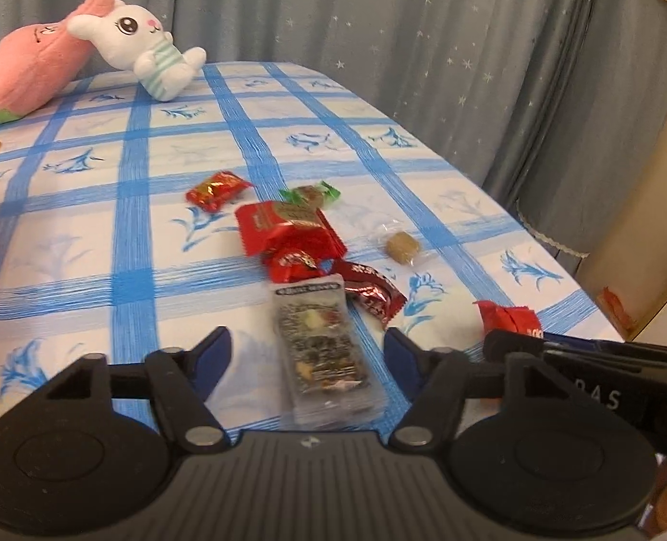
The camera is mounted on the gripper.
Q1. How much farther away does the surface at (419, 219) sit than the surface at (421, 491)? Answer in meters. A rough figure will do. Just the number.
A1. 0.25

Q2. Depth reading at the surface at (493, 77)? Answer in meters. A rough figure will do. Just the number.
A2. 0.89

Q3. How far into the scene is the surface at (342, 269), counting from the camera? Answer in meters. A rough figure will do. Just the number.
A3. 0.22

